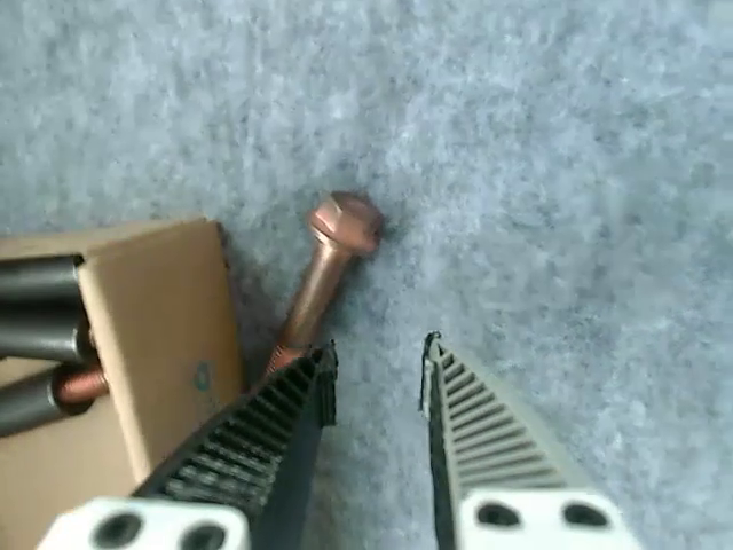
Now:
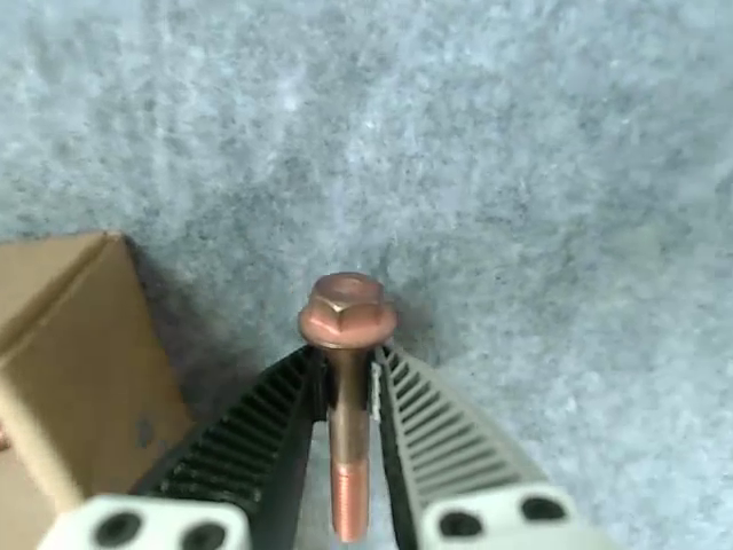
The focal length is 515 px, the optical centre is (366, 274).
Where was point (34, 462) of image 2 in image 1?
[102, 337]
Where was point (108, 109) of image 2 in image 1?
[216, 122]
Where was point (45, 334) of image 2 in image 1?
[133, 253]
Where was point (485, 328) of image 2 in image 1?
[519, 339]
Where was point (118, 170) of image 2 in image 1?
[220, 169]
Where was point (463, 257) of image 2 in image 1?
[492, 261]
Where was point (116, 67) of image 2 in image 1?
[224, 91]
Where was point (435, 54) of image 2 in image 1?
[459, 76]
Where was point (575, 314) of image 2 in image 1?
[617, 336]
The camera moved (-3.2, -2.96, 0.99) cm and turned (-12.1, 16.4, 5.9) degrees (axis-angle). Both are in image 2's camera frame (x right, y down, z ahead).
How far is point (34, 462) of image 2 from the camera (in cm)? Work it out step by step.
Same point in image 1: (102, 337)
Lens distortion: small
Without the rotation = (102, 337) rotated by (12.1, -16.4, -5.9) degrees = (-114, 270)
Shift in y = 270 - 462 = -192 px
Pixels from centre = 270 - 274 = -4 px
Depth = (focal length * move down - pixels from centre * move ahead) / shift = (515 * (-2.96) - (-4) * 0.99) / (-192) = (-1524.4 - (-3.96)) / (-192) = -1520.44 / (-192) = 7.9 cm
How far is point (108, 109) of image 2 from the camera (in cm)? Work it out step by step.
Same point in image 1: (216, 122)
Lens distortion: small
Without the rotation = (216, 122) rotated by (12.1, -16.4, -5.9) degrees = (-16, -12)
Shift in x = -16 - 108 = -124 px
Pixels from centre = -16 - 366 = -382 px
Depth = (focal length * move right - pixels from centre * move ahead) / shift = (515 * (-3.2) - (-382) * 0.99) / (-124) = (-1648 - (-378.18)) / (-124) = -1269.82 / (-124) = 10.2 cm
